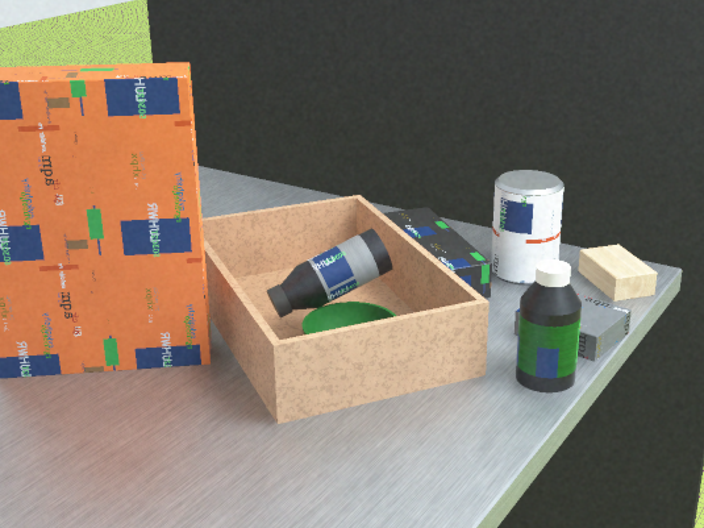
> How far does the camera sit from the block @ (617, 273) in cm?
Looks like 107.3 cm.
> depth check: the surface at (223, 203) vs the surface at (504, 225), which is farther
That would be the surface at (223, 203).
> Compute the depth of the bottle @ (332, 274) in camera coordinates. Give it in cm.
I'd estimate 97.5 cm.
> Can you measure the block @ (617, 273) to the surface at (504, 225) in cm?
They're about 13.0 cm apart.
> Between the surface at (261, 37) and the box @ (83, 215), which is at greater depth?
I think the surface at (261, 37).
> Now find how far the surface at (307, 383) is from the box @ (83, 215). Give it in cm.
Close to 24.1 cm.
